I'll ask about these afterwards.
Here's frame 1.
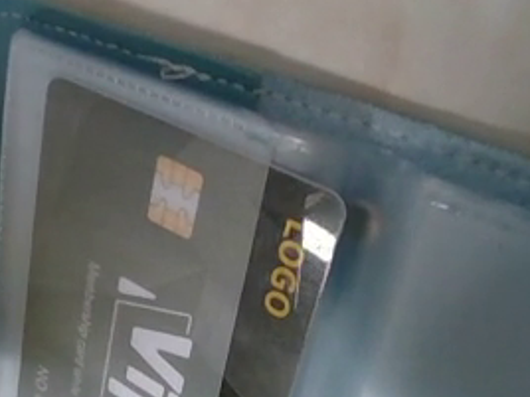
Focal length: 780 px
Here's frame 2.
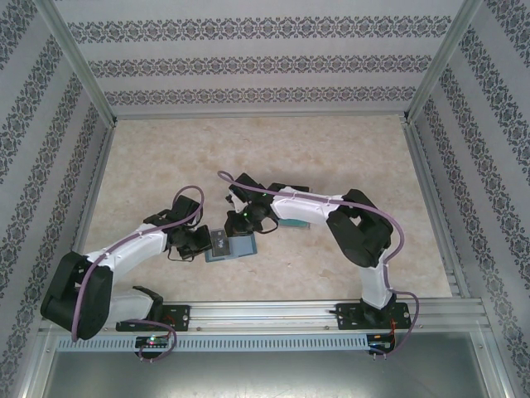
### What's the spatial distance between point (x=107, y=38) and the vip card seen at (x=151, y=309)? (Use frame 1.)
4.5 cm

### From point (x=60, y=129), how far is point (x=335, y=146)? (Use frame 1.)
4.9 cm

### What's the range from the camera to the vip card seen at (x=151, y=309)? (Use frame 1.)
12.7 cm

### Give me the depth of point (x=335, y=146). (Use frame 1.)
10.8 cm

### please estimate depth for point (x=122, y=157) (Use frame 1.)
12.3 cm

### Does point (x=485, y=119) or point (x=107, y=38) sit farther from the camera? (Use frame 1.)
point (x=107, y=38)

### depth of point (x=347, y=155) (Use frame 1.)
10.7 cm

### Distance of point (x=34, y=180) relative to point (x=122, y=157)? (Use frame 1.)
2.3 cm

